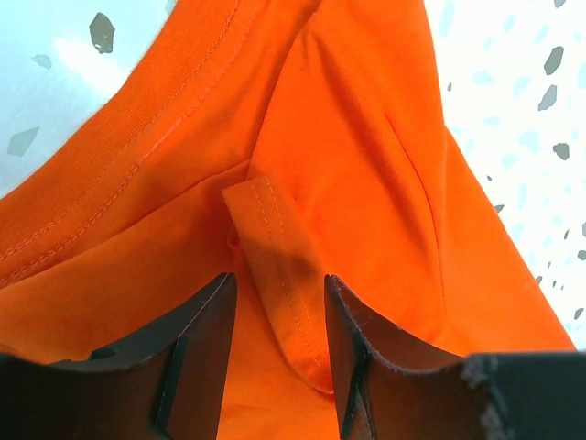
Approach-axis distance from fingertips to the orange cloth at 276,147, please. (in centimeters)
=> about 5.1 cm
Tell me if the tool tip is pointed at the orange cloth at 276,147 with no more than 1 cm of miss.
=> no
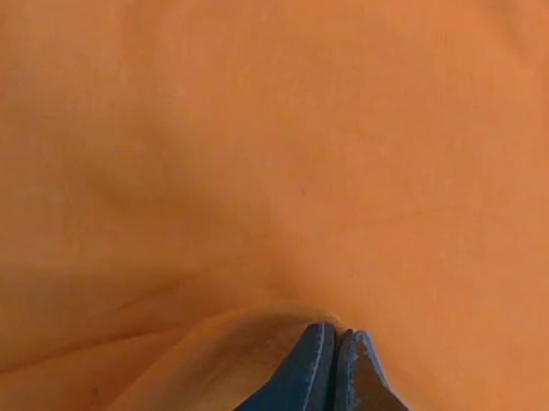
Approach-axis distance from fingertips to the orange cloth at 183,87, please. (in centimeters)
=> about 8.1 cm
